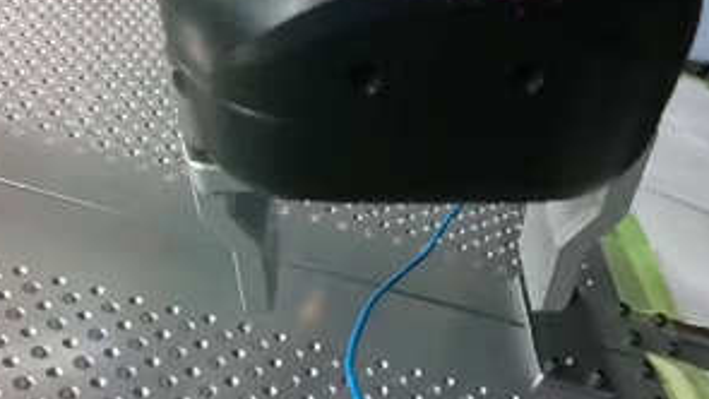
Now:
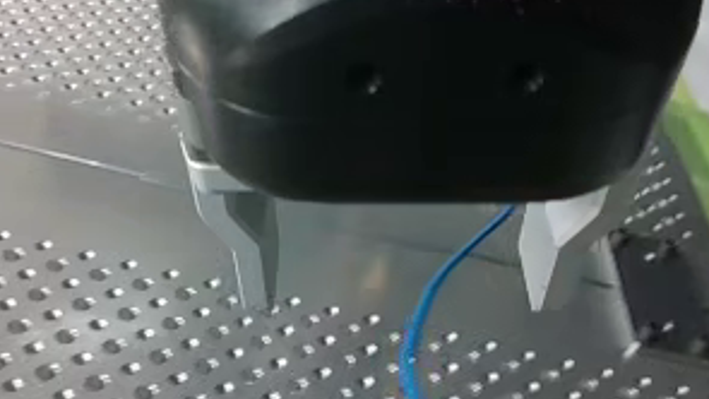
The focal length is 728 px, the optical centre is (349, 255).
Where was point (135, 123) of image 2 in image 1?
[103, 163]
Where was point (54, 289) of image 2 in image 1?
[29, 310]
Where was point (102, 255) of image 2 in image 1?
[73, 281]
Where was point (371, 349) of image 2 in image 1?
[314, 372]
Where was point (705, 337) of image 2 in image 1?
[601, 372]
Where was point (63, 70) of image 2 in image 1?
[36, 111]
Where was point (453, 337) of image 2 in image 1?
[385, 364]
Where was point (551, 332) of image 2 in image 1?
[469, 363]
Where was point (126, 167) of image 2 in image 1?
[94, 202]
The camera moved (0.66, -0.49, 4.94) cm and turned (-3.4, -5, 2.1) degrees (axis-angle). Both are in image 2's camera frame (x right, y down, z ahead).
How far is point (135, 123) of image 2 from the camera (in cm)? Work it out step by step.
Match in image 1: (103, 163)
Lens distortion: small
With the camera's turn undone = (103, 163) rotated by (3.4, 5, -2.1) degrees = (166, 129)
Parallax in x = 166 - 135 = 31 px
Pixels from centre = 166 - 349 = -183 px
Depth = (focal length * move right - pixels from centre * move ahead) / parallax = (728 * 0.66 - (-183) * 4.94) / 31 = (480.48 - (-904.02)) / 31 = 1384.5 / 31 = 44.7 cm
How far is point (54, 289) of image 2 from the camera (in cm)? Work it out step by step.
Match in image 1: (29, 310)
Lens distortion: small
With the camera's turn undone = (29, 310) rotated by (3.4, 5, -2.1) degrees = (104, 276)
Parallax in x = 104 - 54 = 50 px
Pixels from centre = 104 - 349 = -245 px
Depth = (focal length * move right - pixels from centre * move ahead) / parallax = (728 * 0.66 - (-245) * 4.94) / 50 = (480.48 - (-1210.3)) / 50 = 1690.78 / 50 = 33.8 cm
